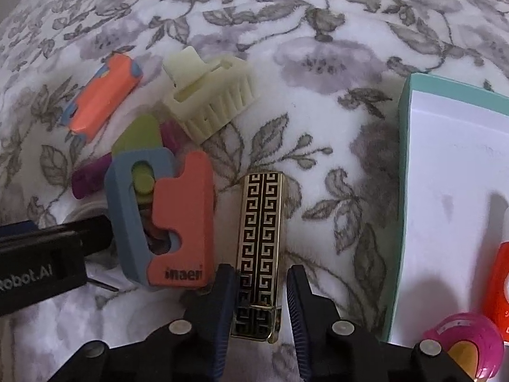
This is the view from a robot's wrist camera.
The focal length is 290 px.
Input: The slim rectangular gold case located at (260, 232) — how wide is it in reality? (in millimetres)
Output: I'd say 19 millimetres.
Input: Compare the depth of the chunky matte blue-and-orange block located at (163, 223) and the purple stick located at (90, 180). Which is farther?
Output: The purple stick sits farther back.
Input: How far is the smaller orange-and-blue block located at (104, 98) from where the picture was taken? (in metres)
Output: Close to 0.178 metres.
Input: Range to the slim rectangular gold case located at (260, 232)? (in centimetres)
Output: Estimated at 13.1 centimetres.
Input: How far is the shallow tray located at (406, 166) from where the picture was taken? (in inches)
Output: Somewhere near 4.6 inches.
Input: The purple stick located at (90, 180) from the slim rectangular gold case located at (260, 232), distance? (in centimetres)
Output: About 11.7 centimetres apart.
